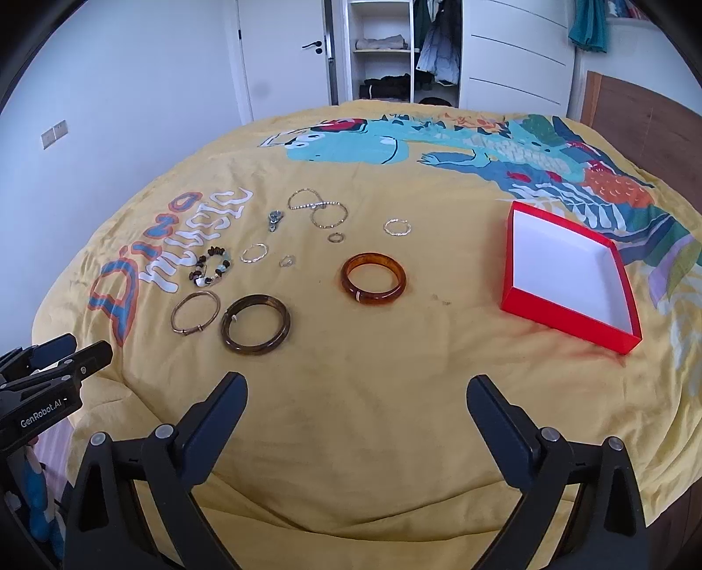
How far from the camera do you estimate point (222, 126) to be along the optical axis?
1.762 metres

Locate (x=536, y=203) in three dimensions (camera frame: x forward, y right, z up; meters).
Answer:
(0.393, 0.326, 0.174)

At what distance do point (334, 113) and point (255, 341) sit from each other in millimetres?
1090

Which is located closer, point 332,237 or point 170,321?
point 170,321

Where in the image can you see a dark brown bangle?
(256, 325)

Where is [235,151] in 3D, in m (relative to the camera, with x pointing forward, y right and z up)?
(0.702, -0.386, 0.467)

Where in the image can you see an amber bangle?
[373, 277]

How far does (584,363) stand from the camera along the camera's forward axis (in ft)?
0.706

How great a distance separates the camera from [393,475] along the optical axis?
177 millimetres

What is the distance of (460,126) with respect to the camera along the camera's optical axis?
30.77 inches

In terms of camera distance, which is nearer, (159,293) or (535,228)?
(159,293)

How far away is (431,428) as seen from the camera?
19.9 centimetres

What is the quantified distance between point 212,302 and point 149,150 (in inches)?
67.44

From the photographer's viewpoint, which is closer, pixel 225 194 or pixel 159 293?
pixel 159 293

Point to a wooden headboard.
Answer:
(650,119)

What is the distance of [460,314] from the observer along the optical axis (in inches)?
10.77

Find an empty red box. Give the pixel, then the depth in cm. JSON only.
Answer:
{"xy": [568, 277], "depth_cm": 29.9}

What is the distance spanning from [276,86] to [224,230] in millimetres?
2124

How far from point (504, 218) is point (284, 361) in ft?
1.283

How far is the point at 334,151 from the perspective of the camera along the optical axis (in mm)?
601

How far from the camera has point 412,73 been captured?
117.8 cm
